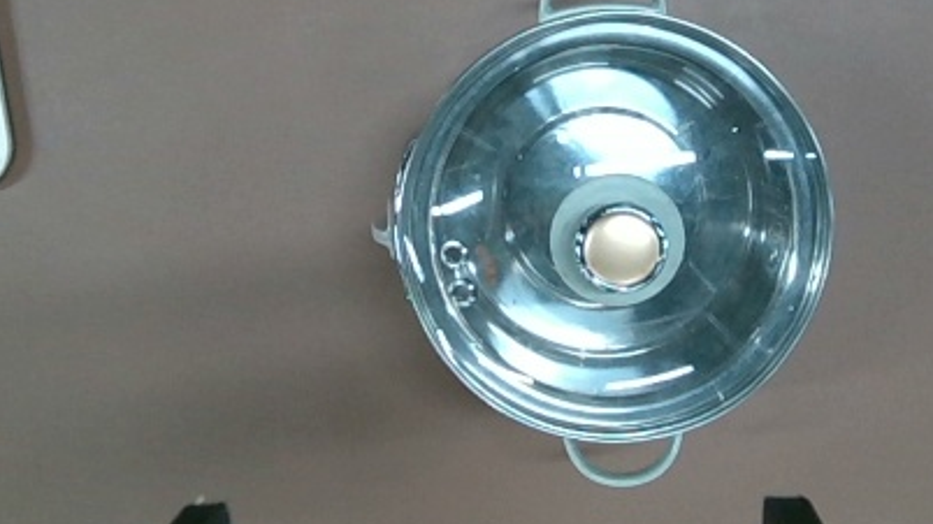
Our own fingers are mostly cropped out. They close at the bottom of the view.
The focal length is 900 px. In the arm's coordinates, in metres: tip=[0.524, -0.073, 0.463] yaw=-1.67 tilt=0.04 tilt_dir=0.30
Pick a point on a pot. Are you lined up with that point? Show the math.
Pot: at (606, 233)
Where the gripper would land: (544, 228)
Error right in the image ~ 0.033 m
Error up in the image ~ 0.014 m
Image right, in the arm's axes = (cos(yaw), sin(yaw)) = (cos(-1.67), sin(-1.67)) = (-0.099, -0.995)
Image up, in the arm's axes = (-sin(yaw), cos(yaw)) = (0.995, -0.099)
Move = error right * image right + error up * image up = 0.033 * (-0.099, -0.995) + 0.014 * (0.995, -0.099) = (0.011, -0.034) m
Goal = tip + move = (0.524, -0.073) + (0.011, -0.034) = (0.535, -0.107) m
Length of the move = sqrt(0.011**2 + (-0.034)**2) = 0.036 m
Lined up (within 0.02 m)? 0.036 >= 0.02, so no
